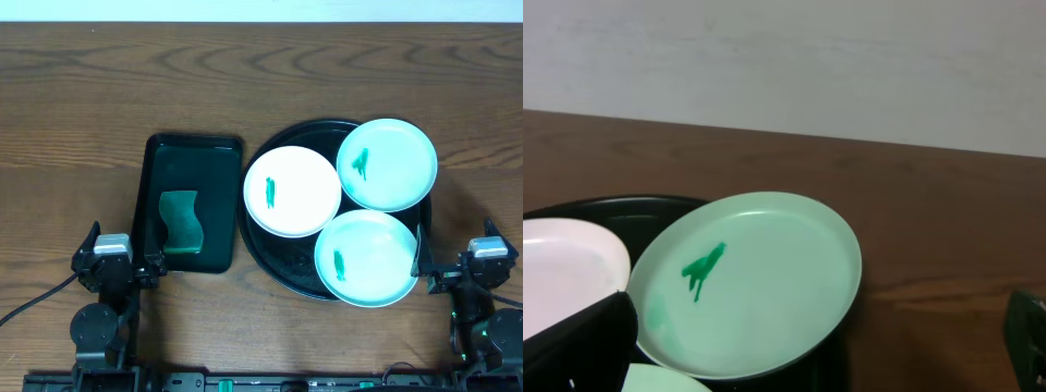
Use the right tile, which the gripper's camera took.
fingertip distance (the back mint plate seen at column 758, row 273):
0.22 m
